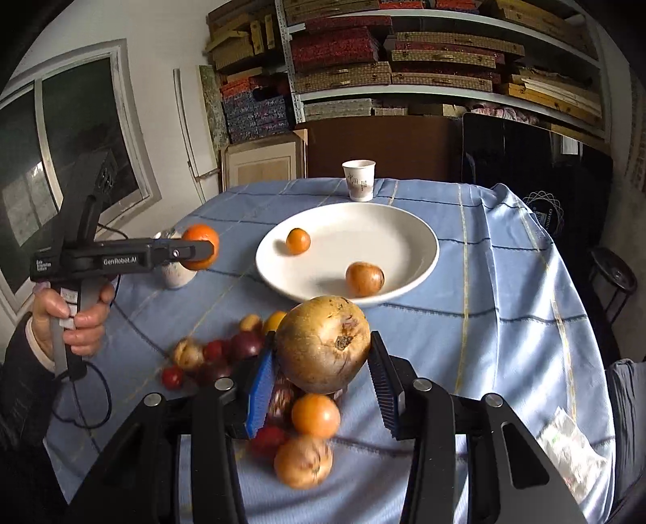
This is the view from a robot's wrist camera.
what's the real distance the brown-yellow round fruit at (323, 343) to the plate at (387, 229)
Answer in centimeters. 34 centimeters
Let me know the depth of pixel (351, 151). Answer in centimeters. 124 centimeters
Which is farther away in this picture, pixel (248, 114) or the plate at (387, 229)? pixel (248, 114)
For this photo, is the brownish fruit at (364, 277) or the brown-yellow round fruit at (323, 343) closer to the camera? the brown-yellow round fruit
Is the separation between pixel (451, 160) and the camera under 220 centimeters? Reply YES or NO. YES
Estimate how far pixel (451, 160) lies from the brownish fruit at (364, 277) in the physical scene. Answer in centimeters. 114 centimeters
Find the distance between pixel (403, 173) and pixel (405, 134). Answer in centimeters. 21 centimeters
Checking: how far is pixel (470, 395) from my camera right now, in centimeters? 16 centimeters
